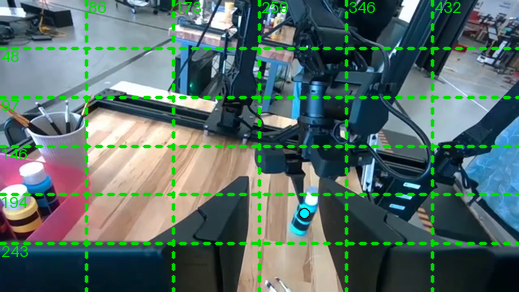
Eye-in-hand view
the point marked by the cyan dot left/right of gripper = Right.
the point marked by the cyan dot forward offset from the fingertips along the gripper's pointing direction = 11.7 in.
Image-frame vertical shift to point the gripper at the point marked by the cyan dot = Down.
